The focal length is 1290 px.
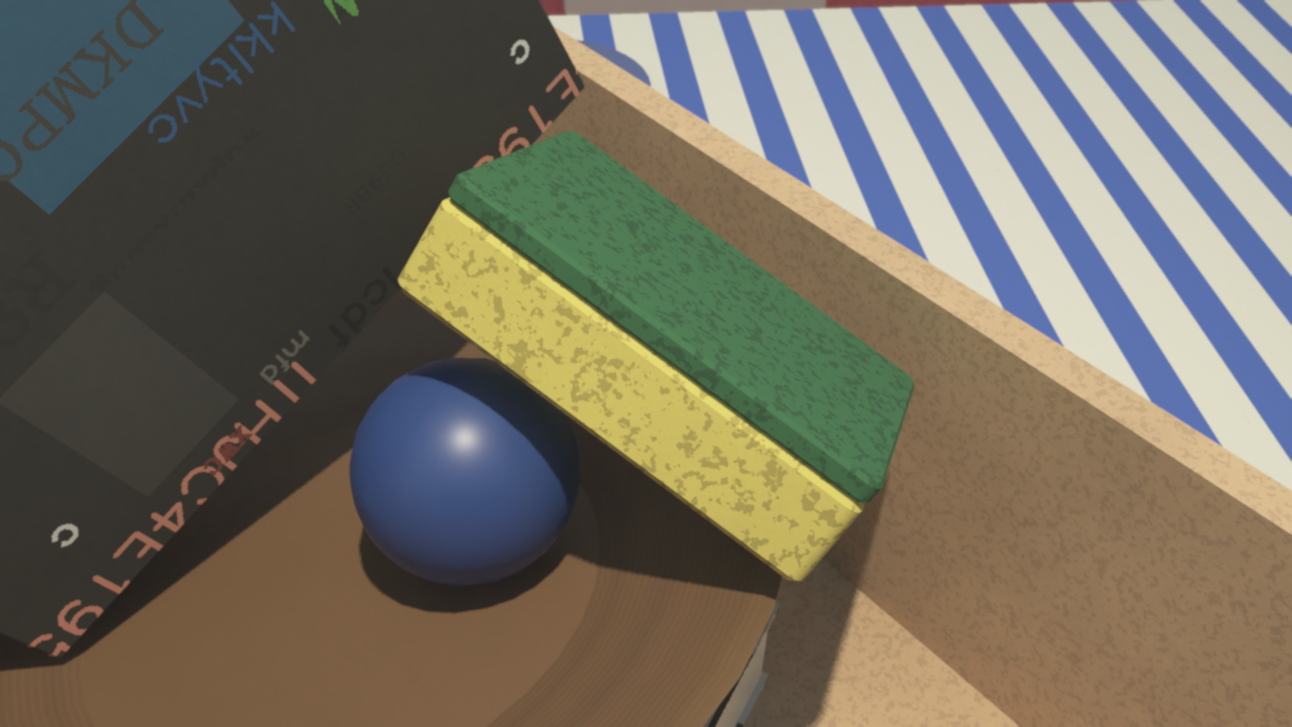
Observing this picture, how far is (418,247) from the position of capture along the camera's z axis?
27.8 centimetres

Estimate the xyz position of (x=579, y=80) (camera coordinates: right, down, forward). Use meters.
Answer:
(-0.018, -0.078, 0.354)

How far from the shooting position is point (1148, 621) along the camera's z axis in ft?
1.017

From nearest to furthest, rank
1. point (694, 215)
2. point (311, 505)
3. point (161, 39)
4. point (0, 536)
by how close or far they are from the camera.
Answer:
point (161, 39)
point (0, 536)
point (311, 505)
point (694, 215)

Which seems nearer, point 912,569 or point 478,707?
point 478,707

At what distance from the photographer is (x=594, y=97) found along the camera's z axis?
405 millimetres

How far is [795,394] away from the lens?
0.277 m

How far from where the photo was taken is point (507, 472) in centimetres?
29.4

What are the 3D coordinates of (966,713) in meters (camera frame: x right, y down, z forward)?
(0.092, 0.100, 0.369)

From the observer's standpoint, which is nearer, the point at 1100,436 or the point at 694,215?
the point at 1100,436

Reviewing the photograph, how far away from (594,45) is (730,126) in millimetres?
97

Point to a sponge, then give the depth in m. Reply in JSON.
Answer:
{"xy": [664, 345], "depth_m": 0.267}

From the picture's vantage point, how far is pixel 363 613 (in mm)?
324

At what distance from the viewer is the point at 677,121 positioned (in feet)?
1.262

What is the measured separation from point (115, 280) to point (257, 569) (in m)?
0.097

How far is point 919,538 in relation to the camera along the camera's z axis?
367 millimetres

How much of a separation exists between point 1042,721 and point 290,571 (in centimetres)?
20.9

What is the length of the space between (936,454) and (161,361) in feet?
0.648
